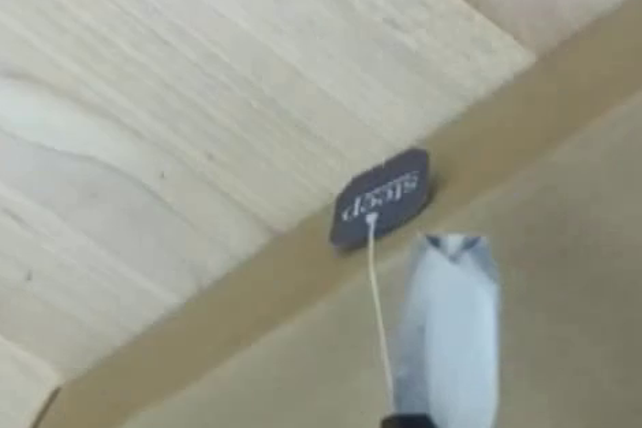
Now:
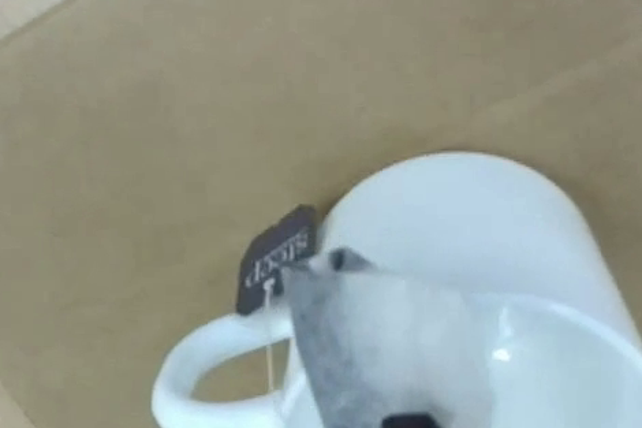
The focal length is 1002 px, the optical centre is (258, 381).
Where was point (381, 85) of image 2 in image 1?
[576, 399]
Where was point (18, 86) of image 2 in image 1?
out of view
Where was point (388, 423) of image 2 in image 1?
on the gripper
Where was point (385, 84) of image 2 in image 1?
[580, 397]
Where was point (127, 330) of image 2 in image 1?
out of view
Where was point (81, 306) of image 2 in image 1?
out of view
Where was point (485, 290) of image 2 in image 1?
out of view
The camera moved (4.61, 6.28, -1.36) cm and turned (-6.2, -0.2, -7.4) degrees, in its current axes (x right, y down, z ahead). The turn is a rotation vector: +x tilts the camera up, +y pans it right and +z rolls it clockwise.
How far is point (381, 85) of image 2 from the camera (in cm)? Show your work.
In image 1: (576, 399)
Lens distortion: small
Without the rotation = (576, 399) rotated by (6.2, 0.2, 7.4) degrees = (582, 332)
Disparity in y = 332 - 85 = 247 px
Pixels from centre = 332 - 381 = -49 px
Depth = (focal length * move down - pixels from centre * move ahead) / disparity = (1002 * 6.28 - (-49) * (-1.36)) / 247 = (6292.56 - 66.64) / 247 = 6225.92 / 247 = 25.2 cm
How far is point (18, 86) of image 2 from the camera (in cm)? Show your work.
In image 1: out of view, so can't triangulate
Estimated depth ≈ 26.4 cm
